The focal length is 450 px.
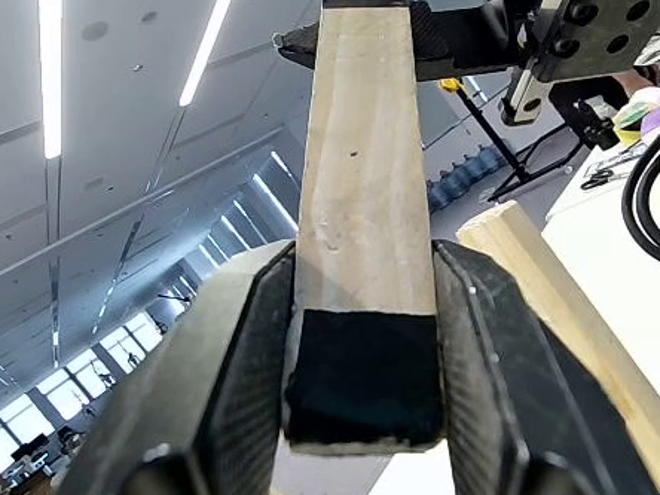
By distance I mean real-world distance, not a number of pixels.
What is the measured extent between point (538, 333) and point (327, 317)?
0.120 ft

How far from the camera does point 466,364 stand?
0.207 ft

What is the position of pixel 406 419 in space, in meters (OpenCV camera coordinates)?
(0.012, 0.028, 0.072)

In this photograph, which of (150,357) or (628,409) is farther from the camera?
(628,409)

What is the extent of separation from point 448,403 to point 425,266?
25mm

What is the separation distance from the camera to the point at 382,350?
0.077m

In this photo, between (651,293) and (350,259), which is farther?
(651,293)

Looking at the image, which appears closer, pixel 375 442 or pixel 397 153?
pixel 375 442

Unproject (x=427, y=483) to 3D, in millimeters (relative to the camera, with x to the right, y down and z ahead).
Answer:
(102, 244, 468)

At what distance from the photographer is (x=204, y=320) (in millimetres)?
65

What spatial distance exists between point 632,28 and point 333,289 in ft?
0.476

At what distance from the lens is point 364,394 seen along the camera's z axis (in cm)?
7.4

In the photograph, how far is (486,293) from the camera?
0.216 feet

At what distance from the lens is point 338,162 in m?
0.100

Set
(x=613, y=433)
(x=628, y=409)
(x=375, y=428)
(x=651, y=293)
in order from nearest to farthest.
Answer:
(x=613, y=433)
(x=375, y=428)
(x=628, y=409)
(x=651, y=293)

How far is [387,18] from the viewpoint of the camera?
4.77 inches

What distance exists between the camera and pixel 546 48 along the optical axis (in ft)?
0.492

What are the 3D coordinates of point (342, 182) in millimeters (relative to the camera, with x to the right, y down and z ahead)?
(3, -14, 96)

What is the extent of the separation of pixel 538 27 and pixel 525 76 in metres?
0.019

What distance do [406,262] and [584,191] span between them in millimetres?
949

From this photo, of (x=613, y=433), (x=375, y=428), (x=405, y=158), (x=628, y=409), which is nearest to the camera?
(x=613, y=433)

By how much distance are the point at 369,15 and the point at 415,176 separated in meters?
0.055

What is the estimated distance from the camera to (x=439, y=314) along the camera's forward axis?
0.080 m
